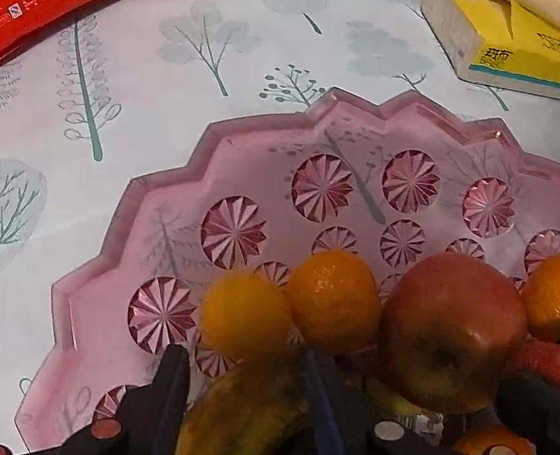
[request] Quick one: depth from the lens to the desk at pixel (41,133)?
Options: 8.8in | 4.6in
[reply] 8.8in
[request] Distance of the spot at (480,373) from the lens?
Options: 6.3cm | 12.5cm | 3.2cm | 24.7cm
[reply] 12.5cm
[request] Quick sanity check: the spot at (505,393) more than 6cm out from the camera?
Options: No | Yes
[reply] Yes
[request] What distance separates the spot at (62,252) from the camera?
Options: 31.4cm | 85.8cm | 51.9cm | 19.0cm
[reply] 19.0cm
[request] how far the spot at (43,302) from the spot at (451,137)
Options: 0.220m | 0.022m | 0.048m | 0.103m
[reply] 0.220m
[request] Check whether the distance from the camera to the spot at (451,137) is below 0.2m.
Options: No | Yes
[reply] Yes
